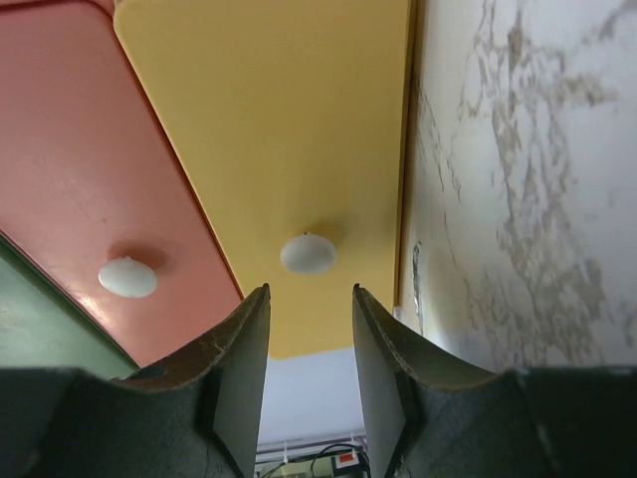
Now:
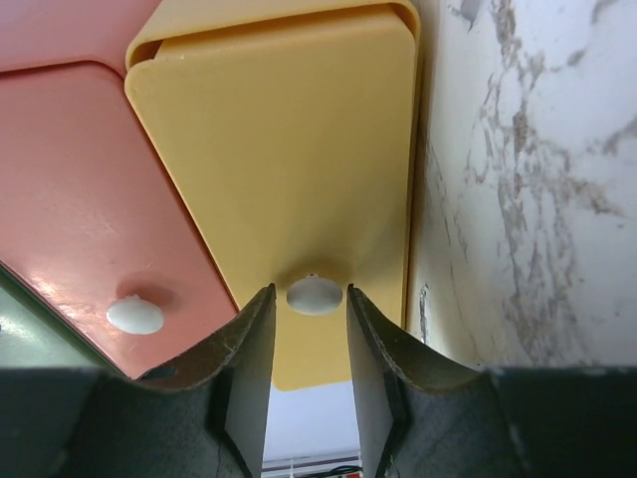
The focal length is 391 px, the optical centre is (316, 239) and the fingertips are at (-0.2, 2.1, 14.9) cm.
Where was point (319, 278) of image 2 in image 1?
[313, 236]
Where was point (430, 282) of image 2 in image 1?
[423, 238]
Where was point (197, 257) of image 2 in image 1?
[190, 215]
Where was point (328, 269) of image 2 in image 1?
[323, 227]
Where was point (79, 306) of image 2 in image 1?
[69, 268]
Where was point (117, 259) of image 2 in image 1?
[108, 217]
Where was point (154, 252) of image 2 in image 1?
[146, 209]
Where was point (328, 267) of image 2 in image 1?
[323, 224]
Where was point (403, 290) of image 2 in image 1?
[396, 250]
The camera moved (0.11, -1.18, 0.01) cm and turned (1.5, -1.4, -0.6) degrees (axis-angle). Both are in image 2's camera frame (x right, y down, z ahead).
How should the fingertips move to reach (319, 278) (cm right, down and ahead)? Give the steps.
Same point in image 1: (313, 236)
Lens distortion: small
Corrected for the turn = (313, 236) rotated by (-1.5, 1.4, 0.6) degrees = (323, 246)
Disparity in y = 246 - 278 = -32 px
Pixels from centre = 246 - 239 = 7 px
Depth = (focal length * move down - pixels from centre * move ahead) / disparity = (391 * (-1.18) - 7 * 0.01) / (-32) = (-461.38 - 0.07) / (-32) = -461.45 / (-32) = 14.4 cm
Right of the camera = (x - centre x) * depth / focal length = (319 - 316) * 14.4 / 391 = 0.1 cm
Down from the camera = (y - centre y) * depth / focal length = (278 - 239) * 14.4 / 391 = 1.4 cm
Offset = (right, down, depth) - fingertips = (0.1, 1.4, 14.4) - (-0.2, 2.1, 14.9) = (0.3, -0.7, -0.5) cm
Between the fingers? yes
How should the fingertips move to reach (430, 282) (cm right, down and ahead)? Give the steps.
Same point in image 1: (423, 238)
Lens distortion: small
Corrected for the turn = (423, 238) rotated by (-1.5, 1.4, 0.6) degrees = (433, 249)
Disparity in y = 249 - 282 = -33 px
Pixels from centre = 249 - 239 = 10 px
Depth = (focal length * move down - pixels from centre * move ahead) / disparity = (391 * (-1.18) - 10 * 0.01) / (-33) = (-461.38 - 0.1) / (-33) = -461.48 / (-33) = 14.0 cm
Right of the camera = (x - centre x) * depth / focal length = (430 - 316) * 14.0 / 391 = 4.1 cm
Down from the camera = (y - centre y) * depth / focal length = (282 - 239) * 14.0 / 391 = 1.5 cm
Offset = (right, down, depth) - fingertips = (4.1, 1.5, 14.0) - (-0.2, 2.1, 14.9) = (4.3, -0.6, -0.9) cm
Between the fingers? maybe
